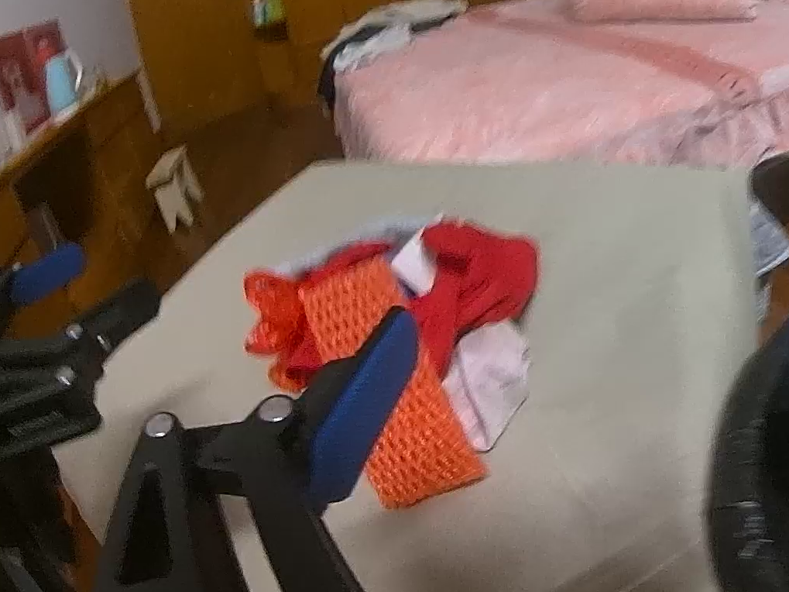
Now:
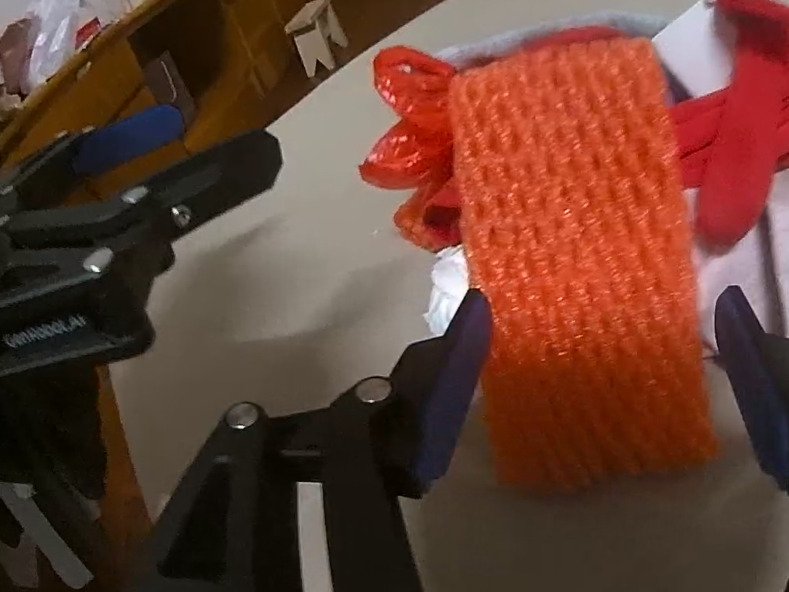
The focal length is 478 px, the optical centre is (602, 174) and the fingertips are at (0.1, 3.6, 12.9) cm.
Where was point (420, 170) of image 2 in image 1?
[279, 345]
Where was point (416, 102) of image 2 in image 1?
[270, 306]
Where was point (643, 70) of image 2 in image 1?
[388, 282]
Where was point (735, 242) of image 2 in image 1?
[438, 375]
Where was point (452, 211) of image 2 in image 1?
[300, 370]
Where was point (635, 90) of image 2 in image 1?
[385, 295]
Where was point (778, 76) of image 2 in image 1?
[456, 280]
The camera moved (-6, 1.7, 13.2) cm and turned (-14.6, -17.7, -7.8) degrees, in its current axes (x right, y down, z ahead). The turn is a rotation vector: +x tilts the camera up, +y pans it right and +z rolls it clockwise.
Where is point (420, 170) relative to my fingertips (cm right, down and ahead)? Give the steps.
In image 1: (279, 345)
Lens distortion: too large to triangulate
Estimated depth: about 17.8 cm
Right of the camera: about -7.2 cm
Down from the camera: about -0.1 cm
From the fingertips = (right, down, depth) - fingertips = (-7.2, -0.1, 17.8) - (0.1, 3.6, 12.9) = (-7.3, -3.7, 4.9) cm
Would the fingertips close on that exact spot? no
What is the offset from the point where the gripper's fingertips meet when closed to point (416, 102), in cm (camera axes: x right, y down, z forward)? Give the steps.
In image 1: (270, 306)
Lens distortion: too large to triangulate
Estimated depth: about 17.2 cm
Right of the camera: about -7.1 cm
Down from the camera: about -2.7 cm
From the fingertips = (right, down, depth) - fingertips = (-7.1, -2.7, 17.2) - (0.1, 3.6, 12.9) = (-7.2, -6.3, 4.3) cm
Would the fingertips close on that exact spot? no
